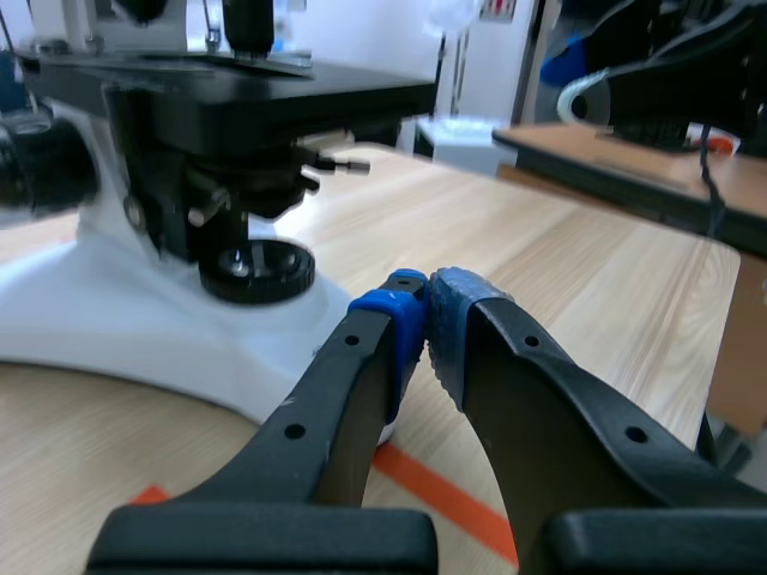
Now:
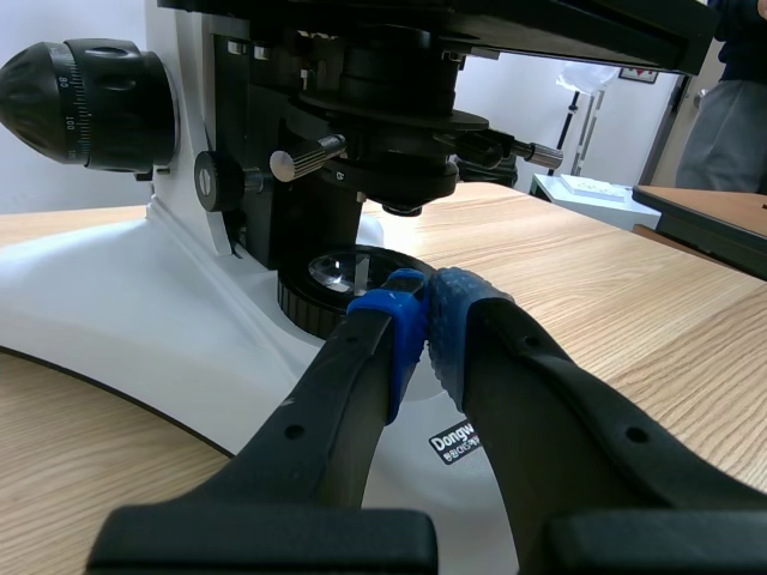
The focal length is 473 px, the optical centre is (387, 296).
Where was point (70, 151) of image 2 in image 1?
[20, 202]
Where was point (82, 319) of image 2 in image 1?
[56, 324]
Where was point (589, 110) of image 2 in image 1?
[457, 52]
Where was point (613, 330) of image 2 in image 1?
[461, 262]
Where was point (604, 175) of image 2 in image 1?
[481, 110]
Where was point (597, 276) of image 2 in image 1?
[453, 220]
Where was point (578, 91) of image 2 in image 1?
[444, 37]
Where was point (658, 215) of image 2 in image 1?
[516, 152]
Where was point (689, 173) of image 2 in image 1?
[545, 107]
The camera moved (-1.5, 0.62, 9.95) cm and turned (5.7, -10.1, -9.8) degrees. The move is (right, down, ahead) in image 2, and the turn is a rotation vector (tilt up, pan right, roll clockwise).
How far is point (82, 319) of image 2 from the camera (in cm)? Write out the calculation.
Match in image 1: (56, 324)
Lens distortion: small
Corrected for the turn = (56, 324) rotated by (-5.7, 10.1, 9.8) degrees = (162, 321)
Shift in x = 162 - 82 = 80 px
Pixels from centre = 162 - 387 = -225 px
Depth = (focal length * move right - pixels from centre * move ahead) / shift = (473 * (-1.5) - (-225) * 9.95) / 80 = (-709.5 - (-2238.75)) / 80 = 1529.25 / 80 = 19.1 cm
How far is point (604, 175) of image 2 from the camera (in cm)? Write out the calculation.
Match in image 1: (481, 110)
Lens distortion: small
Corrected for the turn = (481, 110) rotated by (-5.7, 10.1, 9.8) degrees = (595, 180)
Shift in x = 595 - 604 = -9 px, too small to triangulate
Depth by eye ~ 226.5 cm
